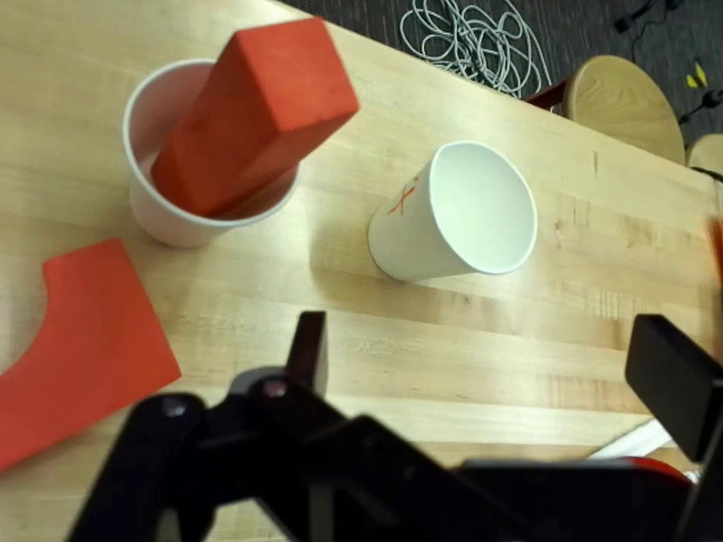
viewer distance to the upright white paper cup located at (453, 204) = 31.4 cm
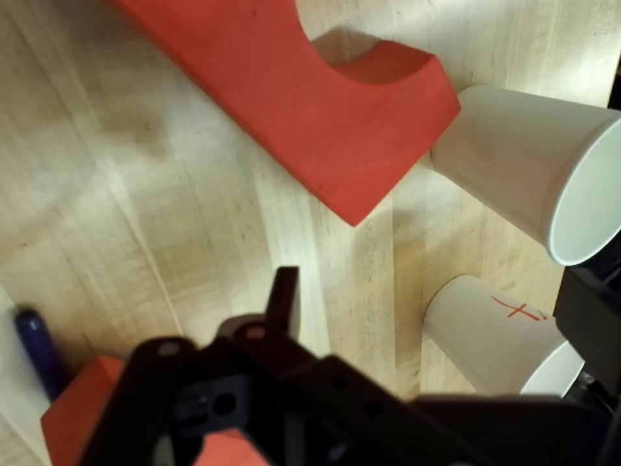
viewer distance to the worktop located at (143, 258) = 21.3 cm
